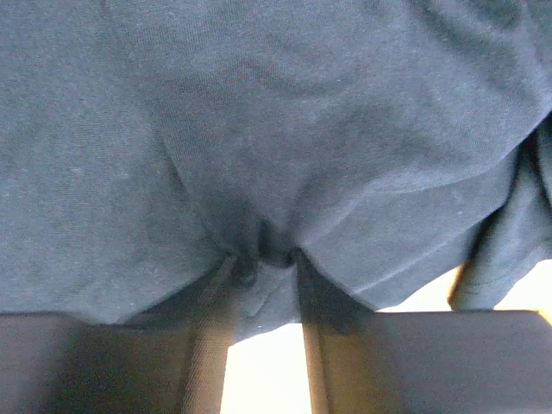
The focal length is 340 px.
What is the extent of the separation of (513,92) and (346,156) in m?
0.07

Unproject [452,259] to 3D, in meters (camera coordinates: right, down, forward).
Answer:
(0.110, 0.031, 0.214)

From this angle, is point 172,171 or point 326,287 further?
point 172,171

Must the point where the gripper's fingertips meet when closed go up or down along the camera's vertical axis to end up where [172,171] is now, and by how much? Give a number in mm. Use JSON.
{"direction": "up", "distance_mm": 34}

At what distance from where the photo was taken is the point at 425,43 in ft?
0.42

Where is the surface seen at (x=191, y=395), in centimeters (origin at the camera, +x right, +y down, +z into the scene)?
(-2.1, 4.5, 8.2)

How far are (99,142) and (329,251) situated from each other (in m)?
0.11

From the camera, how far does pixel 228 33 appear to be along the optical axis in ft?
0.37

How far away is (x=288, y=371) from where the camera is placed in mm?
216

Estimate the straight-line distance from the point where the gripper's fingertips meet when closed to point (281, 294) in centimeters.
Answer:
2.8

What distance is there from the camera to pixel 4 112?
0.358 ft

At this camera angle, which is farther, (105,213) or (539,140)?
(539,140)

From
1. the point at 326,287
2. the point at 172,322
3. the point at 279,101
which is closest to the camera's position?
the point at 172,322

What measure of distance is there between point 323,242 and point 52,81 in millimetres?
127

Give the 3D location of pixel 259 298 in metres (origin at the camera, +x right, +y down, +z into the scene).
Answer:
(-0.009, 0.042, 0.160)

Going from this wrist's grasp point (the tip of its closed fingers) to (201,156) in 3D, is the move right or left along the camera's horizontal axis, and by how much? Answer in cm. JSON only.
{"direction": "left", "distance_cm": 2.3}

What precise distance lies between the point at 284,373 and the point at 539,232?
0.18 m

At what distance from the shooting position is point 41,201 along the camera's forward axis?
12.4 centimetres

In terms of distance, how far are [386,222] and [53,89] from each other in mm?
152

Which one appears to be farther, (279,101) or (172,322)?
(279,101)

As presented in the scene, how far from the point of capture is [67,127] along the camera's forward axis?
0.12m

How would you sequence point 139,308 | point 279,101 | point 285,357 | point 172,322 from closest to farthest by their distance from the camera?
point 172,322 < point 279,101 < point 139,308 < point 285,357

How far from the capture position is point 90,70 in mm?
110

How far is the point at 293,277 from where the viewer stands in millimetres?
162

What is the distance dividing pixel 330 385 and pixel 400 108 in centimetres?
10.8

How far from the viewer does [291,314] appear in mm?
176

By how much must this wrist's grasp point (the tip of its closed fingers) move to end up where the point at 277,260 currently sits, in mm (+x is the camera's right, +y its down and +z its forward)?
(5, 3, 4)
